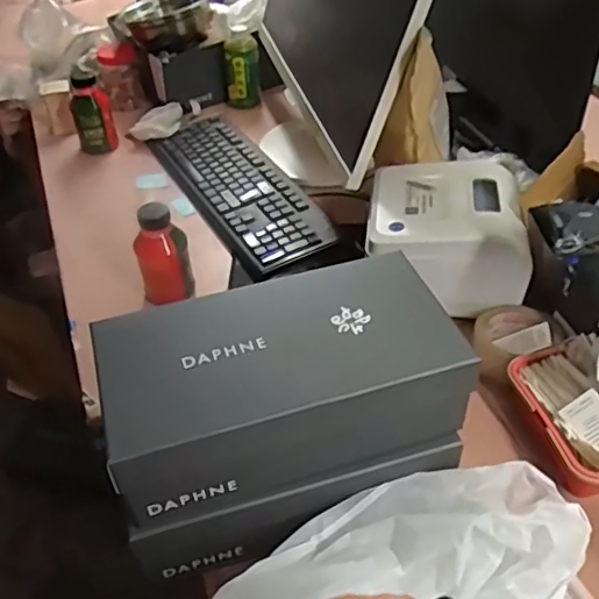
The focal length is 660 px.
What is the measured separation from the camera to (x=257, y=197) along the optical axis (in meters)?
1.02

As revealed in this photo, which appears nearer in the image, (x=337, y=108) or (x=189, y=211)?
(x=189, y=211)

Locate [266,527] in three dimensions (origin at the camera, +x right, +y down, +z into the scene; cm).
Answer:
(-2.9, 20.1, 57.2)

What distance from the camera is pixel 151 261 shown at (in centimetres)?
83.8

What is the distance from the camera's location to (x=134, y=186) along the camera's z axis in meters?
1.11

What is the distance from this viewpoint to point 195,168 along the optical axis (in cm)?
109.6

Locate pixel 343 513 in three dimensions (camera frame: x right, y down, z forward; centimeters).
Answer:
(3.9, 18.6, 56.3)

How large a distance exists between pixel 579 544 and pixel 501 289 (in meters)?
0.36

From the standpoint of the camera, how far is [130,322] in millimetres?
583

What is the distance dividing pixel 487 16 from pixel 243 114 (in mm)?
498

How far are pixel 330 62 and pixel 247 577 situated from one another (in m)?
0.92

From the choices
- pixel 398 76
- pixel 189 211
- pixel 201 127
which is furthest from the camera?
pixel 201 127

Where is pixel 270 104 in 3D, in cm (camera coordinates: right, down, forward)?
(-5.3, -35.8, 123.8)

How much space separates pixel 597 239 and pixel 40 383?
4.362 feet

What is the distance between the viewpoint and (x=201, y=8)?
126.2 cm

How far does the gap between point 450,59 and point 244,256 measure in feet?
1.49

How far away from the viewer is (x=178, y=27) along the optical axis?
1.21 meters

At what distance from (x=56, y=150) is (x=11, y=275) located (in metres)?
0.39

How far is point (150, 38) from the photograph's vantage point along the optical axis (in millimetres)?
1196

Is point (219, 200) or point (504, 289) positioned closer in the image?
point (504, 289)

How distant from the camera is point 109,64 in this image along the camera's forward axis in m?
1.23

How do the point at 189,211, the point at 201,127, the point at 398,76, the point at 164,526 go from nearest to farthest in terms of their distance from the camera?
the point at 164,526 < the point at 398,76 < the point at 189,211 < the point at 201,127

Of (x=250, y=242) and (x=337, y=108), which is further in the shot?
(x=337, y=108)
